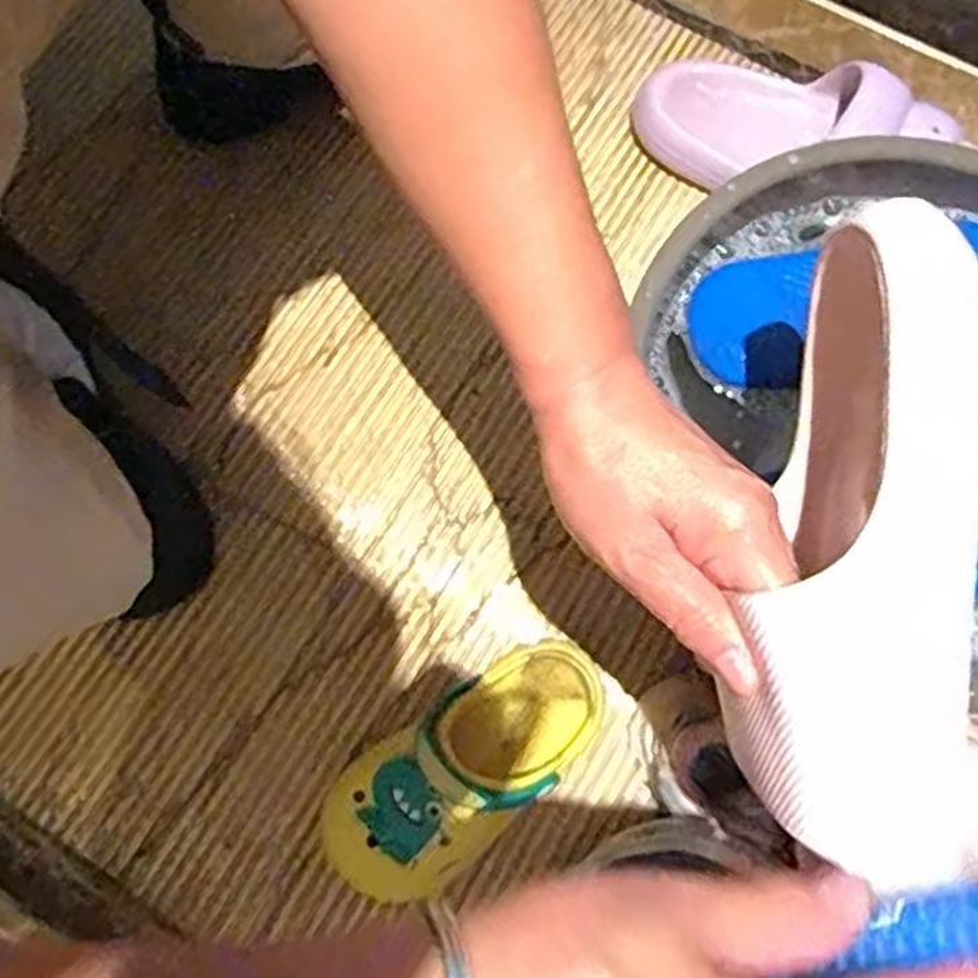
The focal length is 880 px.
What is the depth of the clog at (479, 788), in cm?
49.8
